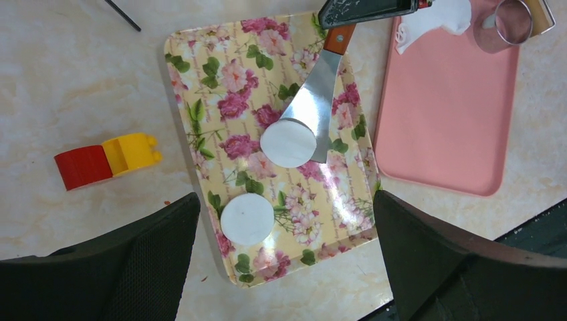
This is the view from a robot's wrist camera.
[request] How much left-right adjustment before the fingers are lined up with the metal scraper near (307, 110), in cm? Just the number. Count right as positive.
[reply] +2.0
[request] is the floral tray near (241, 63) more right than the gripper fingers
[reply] no
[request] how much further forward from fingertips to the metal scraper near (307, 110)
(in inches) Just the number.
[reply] 6.0
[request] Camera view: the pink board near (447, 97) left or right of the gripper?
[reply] right
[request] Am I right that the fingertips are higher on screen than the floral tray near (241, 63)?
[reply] no
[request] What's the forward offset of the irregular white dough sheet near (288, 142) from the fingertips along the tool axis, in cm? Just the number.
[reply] 11.4
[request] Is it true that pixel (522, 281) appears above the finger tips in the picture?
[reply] no
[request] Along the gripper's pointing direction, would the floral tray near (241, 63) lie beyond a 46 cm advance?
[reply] no
